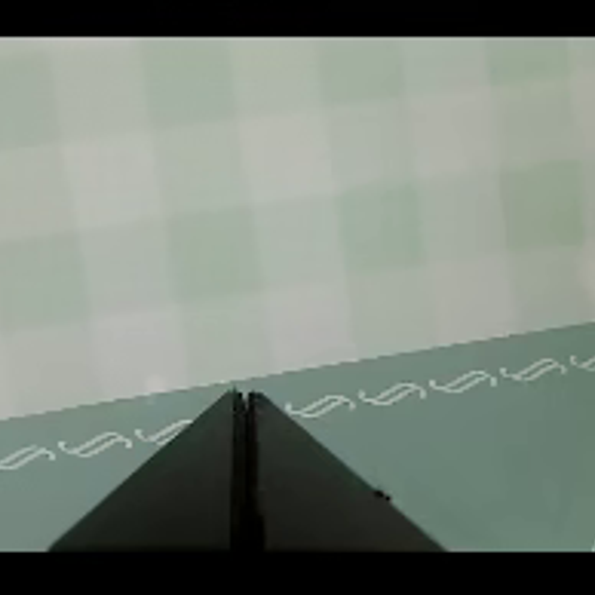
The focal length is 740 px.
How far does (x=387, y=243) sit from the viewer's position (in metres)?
0.339

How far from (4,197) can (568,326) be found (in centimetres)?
26.4

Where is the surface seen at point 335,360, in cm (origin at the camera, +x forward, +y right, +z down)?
(33.9, 1.7, 2.9)

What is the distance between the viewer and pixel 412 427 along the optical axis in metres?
0.346

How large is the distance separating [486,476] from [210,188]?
7.36 inches

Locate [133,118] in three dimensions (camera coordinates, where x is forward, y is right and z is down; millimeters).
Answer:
(319, -72, -78)

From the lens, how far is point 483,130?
0.341 metres

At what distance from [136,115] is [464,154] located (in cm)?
14.8

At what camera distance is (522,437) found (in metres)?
0.354

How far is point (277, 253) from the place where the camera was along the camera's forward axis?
0.332m

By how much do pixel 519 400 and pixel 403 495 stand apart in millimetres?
71

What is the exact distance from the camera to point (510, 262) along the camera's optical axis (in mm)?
347

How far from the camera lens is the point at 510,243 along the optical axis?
13.65 inches

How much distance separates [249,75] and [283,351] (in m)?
0.124

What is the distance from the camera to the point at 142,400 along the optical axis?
327mm

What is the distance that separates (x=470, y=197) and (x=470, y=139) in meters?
0.026

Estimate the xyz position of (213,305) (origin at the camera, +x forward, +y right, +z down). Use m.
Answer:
(0.329, -0.038, 0.003)

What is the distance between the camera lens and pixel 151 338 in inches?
12.84
